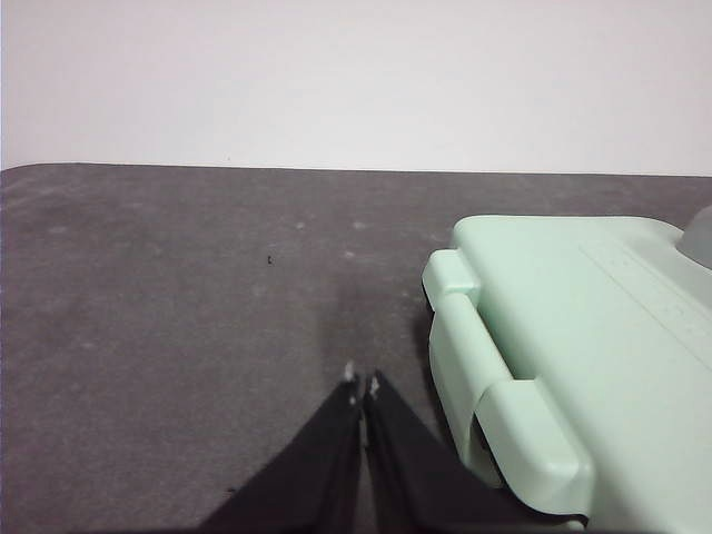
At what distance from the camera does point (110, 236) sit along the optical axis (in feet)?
1.603

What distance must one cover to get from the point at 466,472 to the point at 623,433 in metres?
0.133

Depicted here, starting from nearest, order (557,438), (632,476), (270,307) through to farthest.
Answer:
(632,476) → (557,438) → (270,307)

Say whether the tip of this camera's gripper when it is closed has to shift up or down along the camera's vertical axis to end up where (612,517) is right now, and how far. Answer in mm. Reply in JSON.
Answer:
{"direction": "down", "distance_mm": 54}

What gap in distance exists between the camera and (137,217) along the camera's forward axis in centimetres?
53.0

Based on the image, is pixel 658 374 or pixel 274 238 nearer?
pixel 658 374

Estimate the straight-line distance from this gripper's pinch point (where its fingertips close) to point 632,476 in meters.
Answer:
0.106

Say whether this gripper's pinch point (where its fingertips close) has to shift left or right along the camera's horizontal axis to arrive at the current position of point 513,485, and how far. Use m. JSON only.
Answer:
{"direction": "right", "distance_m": 0.055}

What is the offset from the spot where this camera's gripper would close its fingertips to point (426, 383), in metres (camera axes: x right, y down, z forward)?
(0.040, 0.046, 0.207)

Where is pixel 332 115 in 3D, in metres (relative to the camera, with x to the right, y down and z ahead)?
(-0.044, -0.206, 0.681)

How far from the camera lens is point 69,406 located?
0.965 ft

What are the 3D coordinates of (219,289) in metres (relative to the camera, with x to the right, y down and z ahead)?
(-0.118, 0.018, 0.414)

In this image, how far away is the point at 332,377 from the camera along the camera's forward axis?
1.079 feet

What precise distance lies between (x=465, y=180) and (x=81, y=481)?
0.582m

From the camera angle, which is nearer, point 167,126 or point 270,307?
point 270,307

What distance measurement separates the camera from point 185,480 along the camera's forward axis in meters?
0.256

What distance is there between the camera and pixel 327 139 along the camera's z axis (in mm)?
697

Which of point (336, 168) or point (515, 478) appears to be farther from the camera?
point (336, 168)

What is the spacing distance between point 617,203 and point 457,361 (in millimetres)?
507

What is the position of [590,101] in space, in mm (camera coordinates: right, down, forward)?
(319, -234, 717)

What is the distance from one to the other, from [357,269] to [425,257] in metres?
0.073

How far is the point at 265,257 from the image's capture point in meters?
0.469

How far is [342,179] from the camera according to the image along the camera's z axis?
0.681m

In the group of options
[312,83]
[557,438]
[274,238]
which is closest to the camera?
[557,438]

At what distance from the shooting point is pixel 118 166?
670mm

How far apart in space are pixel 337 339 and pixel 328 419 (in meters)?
0.273

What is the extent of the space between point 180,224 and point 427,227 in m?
0.261
